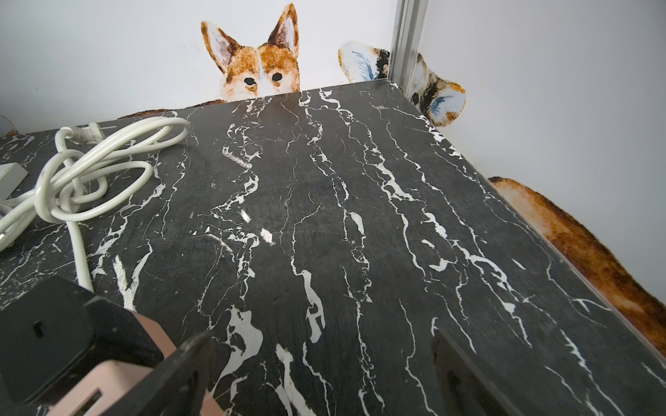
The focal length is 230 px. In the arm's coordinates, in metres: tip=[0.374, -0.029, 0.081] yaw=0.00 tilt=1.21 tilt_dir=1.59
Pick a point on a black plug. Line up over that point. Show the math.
Black plug: at (47, 331)
Where the gripper would land: (329, 377)
Offset right in the image ~ -0.110 m
Offset up in the image ~ 0.001 m
Image right, in the arm's axes = (cos(yaw), sin(yaw)) = (cos(0.00), sin(0.00)) = (1.000, 0.000)
Image up, in the arm's axes = (-sin(yaw), cos(yaw)) = (0.000, 1.000)
Move = offset right * image right + offset up * image up = -0.110 * (1.000, 0.000) + 0.001 * (0.000, 1.000) = (-0.110, 0.001) m
Goal = tip + move = (0.374, -0.029) + (-0.110, 0.001) = (0.264, -0.028) m
Length of the move = sqrt((-0.110)**2 + 0.001**2) = 0.110 m
Lined up to begin with (within 0.02 m)? 0.110 >= 0.02, so no
